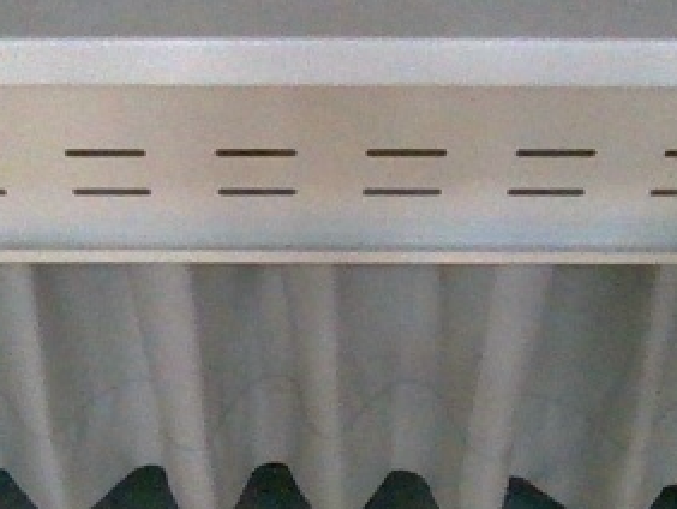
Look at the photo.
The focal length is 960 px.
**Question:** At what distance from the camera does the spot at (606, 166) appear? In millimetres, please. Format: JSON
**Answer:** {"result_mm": 557}

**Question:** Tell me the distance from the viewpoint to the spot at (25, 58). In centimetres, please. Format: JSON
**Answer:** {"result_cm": 37.1}

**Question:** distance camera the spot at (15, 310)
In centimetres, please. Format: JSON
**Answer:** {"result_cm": 66.4}

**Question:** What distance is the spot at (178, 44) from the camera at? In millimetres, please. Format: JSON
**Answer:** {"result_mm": 378}

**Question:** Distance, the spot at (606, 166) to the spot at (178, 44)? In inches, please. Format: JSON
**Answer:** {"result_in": 11.1}

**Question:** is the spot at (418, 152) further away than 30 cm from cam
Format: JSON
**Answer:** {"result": true}

